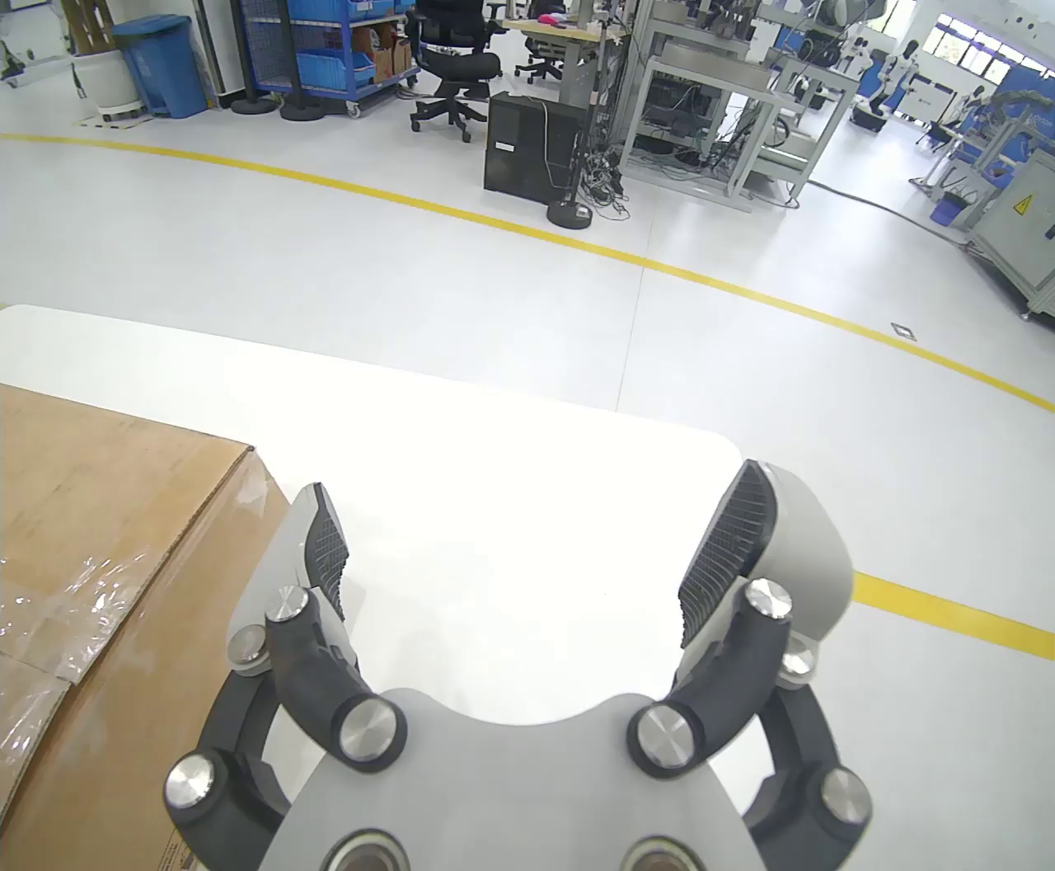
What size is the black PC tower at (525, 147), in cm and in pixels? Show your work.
Physical size ≈ 47.3 cm
Opposite edges: (487, 138), (572, 158)
Size in pixels = √((572 − 487)² + (158 − 138)²) = 87 px
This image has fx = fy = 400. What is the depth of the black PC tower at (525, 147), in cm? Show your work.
Distance = focal length × physical size / size in pixels = 400 × 47.3 / 87 = 217.5 cm
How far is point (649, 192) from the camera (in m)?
2.578
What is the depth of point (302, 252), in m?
1.668
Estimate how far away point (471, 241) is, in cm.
189.8
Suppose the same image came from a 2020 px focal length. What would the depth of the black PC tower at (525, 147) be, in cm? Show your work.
Distance = focal length × physical size / size in pixels = 2020 × 47.3 / 87 = 1098.2 cm
